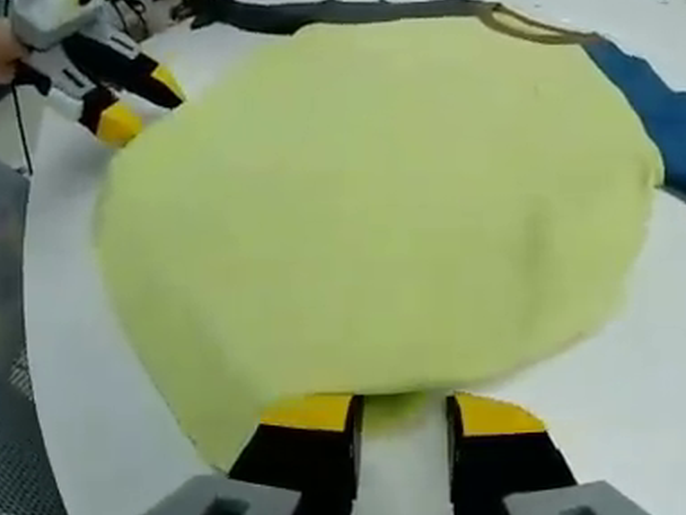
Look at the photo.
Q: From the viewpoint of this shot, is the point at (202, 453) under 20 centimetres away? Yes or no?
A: yes
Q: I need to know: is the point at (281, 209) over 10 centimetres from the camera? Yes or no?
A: yes
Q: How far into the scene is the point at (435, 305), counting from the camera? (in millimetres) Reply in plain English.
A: The point at (435, 305) is at a depth of 150 millimetres.
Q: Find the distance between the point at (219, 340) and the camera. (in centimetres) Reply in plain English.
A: The range from the camera to the point at (219, 340) is 15.6 centimetres.
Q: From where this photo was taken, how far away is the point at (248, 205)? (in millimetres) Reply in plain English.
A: The point at (248, 205) sits 202 millimetres from the camera.
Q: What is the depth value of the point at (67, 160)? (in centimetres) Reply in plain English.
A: Seen from the camera, the point at (67, 160) lies at a depth of 29.9 centimetres.
